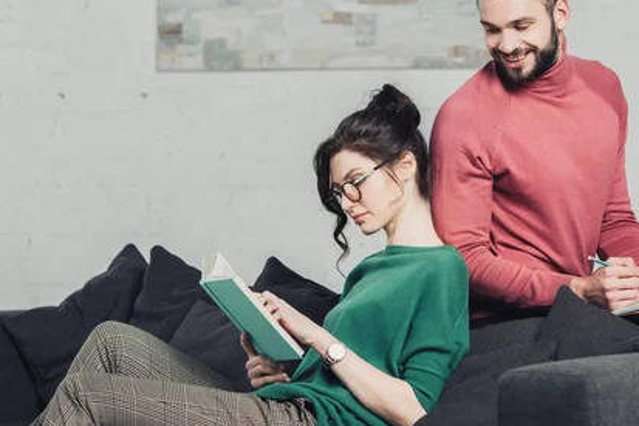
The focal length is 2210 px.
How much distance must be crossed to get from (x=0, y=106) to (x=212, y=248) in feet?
3.08

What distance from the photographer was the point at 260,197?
7.28 meters

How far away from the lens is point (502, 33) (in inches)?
179

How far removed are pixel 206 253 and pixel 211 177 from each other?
0.25 metres

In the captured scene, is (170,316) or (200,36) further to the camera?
(200,36)

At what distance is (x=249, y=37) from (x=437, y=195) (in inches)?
111

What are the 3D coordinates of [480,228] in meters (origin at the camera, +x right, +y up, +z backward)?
(0.34, -0.03, -4.61)

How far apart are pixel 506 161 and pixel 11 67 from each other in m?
3.33

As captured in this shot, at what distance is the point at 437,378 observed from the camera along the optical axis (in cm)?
414

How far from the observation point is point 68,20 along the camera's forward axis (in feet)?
24.8

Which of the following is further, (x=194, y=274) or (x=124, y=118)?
(x=124, y=118)

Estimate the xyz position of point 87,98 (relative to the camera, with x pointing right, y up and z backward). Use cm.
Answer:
(-79, 39, -752)

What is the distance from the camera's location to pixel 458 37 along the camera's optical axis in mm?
7082

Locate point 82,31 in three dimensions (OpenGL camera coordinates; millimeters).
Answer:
(-806, 617, -7545)

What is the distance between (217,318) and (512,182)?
3.34ft

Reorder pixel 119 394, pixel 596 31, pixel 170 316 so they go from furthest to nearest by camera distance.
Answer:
pixel 596 31 → pixel 170 316 → pixel 119 394

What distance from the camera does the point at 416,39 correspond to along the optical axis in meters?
7.11

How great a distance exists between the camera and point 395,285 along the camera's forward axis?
4.21m

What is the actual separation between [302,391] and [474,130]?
0.79m

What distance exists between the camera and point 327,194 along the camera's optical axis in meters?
4.54

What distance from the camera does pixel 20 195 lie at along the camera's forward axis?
758cm

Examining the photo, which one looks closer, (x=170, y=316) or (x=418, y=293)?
(x=418, y=293)

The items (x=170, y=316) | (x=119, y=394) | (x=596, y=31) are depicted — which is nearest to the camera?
(x=119, y=394)
